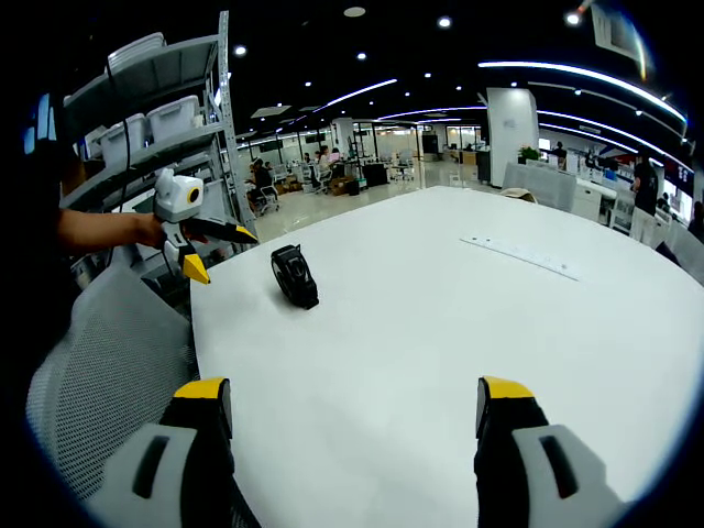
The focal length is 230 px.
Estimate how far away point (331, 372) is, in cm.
24.9
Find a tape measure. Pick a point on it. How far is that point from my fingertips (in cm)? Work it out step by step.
Where the fingertips would meet: at (363, 378), depth: about 12.5 cm
Tape measure: at (293, 275), depth: about 34.4 cm
Forward = object depth - fingertip depth = 34.4 - 12.5 = 21.9 cm
Right of the fingertips: about -10.0 cm
Down from the fingertips: about -5.7 cm
Straight-line distance = sqrt(forward^2 + right^2 + down^2) = sqrt(21.9^2 + (-10.0)^2 + (-5.7)^2) = 24.7 cm
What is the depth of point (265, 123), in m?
5.222
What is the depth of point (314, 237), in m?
0.644
